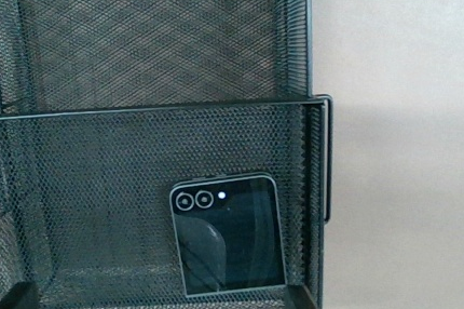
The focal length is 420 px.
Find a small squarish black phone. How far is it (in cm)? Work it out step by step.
Location: (226, 237)
Edges: (177, 241), (280, 228)
Size in pixels = sqrt((280 - 177)^2 + (241 - 228)^2) = 104 px
True size ≈ 7.3 cm
Distance = focal length * true size / size in pixels = 420 * 7.3 / 104 = 29.5 cm
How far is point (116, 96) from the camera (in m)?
0.403
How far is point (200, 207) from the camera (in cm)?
28.6
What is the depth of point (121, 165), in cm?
41.3
